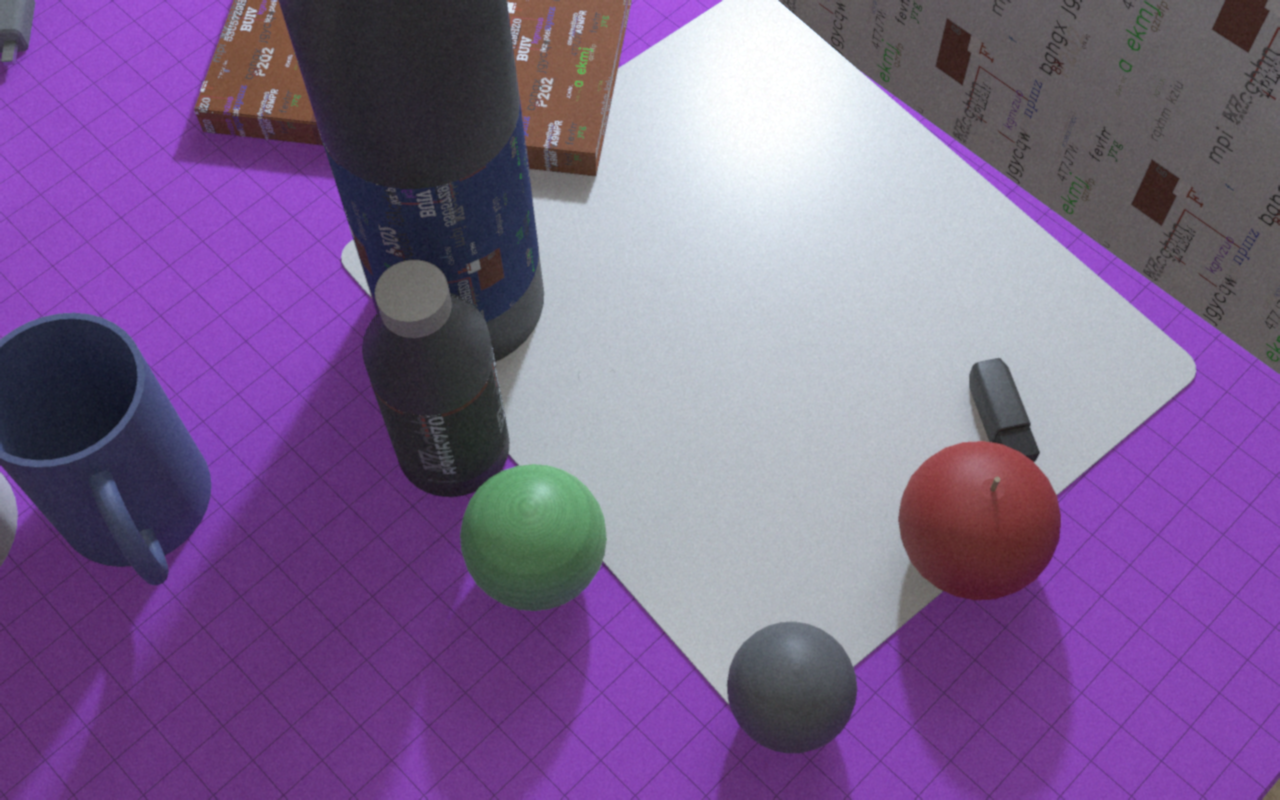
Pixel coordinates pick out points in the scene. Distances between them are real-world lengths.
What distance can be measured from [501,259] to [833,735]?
0.262 meters

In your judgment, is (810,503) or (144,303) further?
(144,303)

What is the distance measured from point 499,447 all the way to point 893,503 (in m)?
0.192

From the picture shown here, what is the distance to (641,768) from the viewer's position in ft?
2.224

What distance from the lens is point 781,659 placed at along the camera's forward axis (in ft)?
2.104

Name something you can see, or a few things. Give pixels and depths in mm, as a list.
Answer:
- bottle (435, 382): 649 mm
- ball (533, 537): 661 mm

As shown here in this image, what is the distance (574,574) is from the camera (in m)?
0.671

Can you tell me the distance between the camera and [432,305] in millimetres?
625

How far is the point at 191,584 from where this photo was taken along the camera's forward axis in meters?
0.723

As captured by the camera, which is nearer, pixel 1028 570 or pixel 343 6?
pixel 343 6

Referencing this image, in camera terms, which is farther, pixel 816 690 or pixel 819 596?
pixel 819 596

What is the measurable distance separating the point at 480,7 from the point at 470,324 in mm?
141

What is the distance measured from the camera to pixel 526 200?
2.305 ft

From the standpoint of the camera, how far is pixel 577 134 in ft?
2.694

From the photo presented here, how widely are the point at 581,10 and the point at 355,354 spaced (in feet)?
0.794

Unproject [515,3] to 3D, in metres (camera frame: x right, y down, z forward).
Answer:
(-0.071, -0.226, 0.866)

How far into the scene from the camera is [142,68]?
87.4cm

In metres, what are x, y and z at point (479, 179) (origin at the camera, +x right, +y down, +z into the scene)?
(-0.068, -0.094, 0.648)
